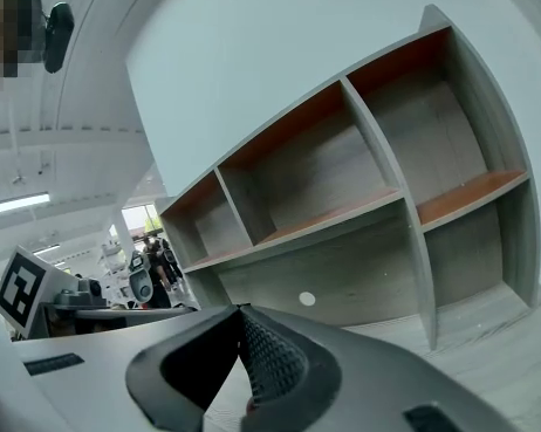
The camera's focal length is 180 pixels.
<question>What's the difference between how far pixel (289,83) is and how far pixel (283,372) is from the camera (cm)? Tell me briefly.</question>
<answer>The additional distance from the camera to pixel (289,83), beyond pixel (283,372), is 33.1 cm.</answer>
<question>What's the difference between how far pixel (128,67) is and how far pixel (239,73) is from the camera (cm)? Tell me briefly.</question>
<answer>The additional distance from the camera to pixel (128,67), beyond pixel (239,73), is 22.3 cm.</answer>
<question>What's the difference between how far pixel (103,203) is and how far pixel (141,89) is from the camera (cm)? Tell me briefly.</question>
<answer>The additional distance from the camera to pixel (103,203), beyond pixel (141,89), is 197.9 cm.</answer>
<question>What's the depth of pixel (182,97) in this frame (cm)? Tell me briefly.</question>
<answer>The distance from the camera to pixel (182,97) is 54.1 cm.</answer>
<question>How far do you reckon pixel (128,67) is from pixel (103,203) (cm)? Tell me briefly.</question>
<answer>The real-world distance between pixel (128,67) and pixel (103,203) is approximately 325.3 cm.</answer>
<question>Now find how far pixel (182,97) is from pixel (141,89). [cm] Tell me briefly.</question>
<answer>The direct distance between pixel (141,89) and pixel (182,97) works out to 38.5 cm.</answer>
